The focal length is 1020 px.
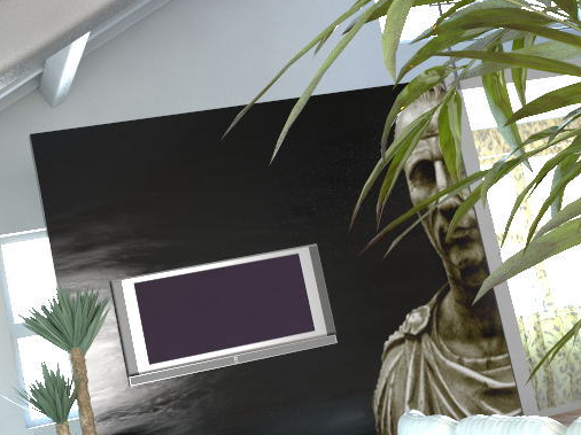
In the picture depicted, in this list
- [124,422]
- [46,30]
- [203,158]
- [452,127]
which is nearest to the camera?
[452,127]

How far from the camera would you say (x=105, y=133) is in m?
6.26

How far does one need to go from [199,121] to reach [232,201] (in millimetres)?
557

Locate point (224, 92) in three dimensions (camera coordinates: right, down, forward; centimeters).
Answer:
(-54, -103, 835)

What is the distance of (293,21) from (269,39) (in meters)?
0.28

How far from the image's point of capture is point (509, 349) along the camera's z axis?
6863mm

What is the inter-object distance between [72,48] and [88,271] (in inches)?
59.6

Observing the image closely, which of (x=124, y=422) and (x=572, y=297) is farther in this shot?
(x=572, y=297)

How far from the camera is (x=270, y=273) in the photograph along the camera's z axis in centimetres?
639

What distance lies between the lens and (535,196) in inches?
570

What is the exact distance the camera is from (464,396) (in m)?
6.71

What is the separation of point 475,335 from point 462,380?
0.31 meters

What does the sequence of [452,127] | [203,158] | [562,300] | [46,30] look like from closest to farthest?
[452,127] < [46,30] < [203,158] < [562,300]

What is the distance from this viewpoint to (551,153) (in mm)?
14782

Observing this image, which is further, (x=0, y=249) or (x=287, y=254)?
(x=0, y=249)

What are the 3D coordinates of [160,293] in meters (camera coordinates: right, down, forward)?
(-0.79, 0.46, 6.15)

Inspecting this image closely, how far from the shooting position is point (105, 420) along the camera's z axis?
5.96 m

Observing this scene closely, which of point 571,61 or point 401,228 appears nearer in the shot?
point 401,228

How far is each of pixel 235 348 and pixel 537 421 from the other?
12.8ft

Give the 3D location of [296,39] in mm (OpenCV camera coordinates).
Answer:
(51, -1508, 8635)

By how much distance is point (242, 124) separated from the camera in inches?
258

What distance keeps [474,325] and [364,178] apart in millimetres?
1210

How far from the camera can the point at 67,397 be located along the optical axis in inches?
181
